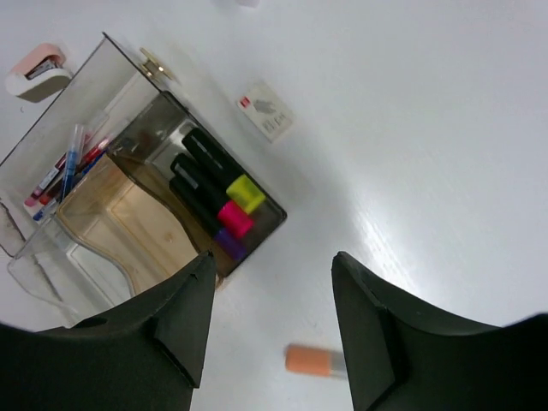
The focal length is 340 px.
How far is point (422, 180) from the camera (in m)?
0.330
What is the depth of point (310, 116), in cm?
34.3
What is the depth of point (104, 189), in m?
0.351
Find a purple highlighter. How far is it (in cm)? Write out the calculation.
Pixel: (221, 235)
Edges: (172, 178), (242, 258)
Size in the image = √((242 − 172)² + (258 − 178)²) = 106 px
True size ≈ 10.7 cm
Distance from the camera = focal length × true size / size in the image = 340 × 10.7 / 106 = 34.3 cm
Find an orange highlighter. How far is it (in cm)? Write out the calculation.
Pixel: (303, 360)
Edges: (314, 374), (318, 349)
Size in the image = √((318 − 314)² + (374 − 349)²) = 25 px
True size ≈ 2.4 cm
Distance from the camera = focal length × true size / size in the image = 340 × 2.4 / 25 = 32.6 cm
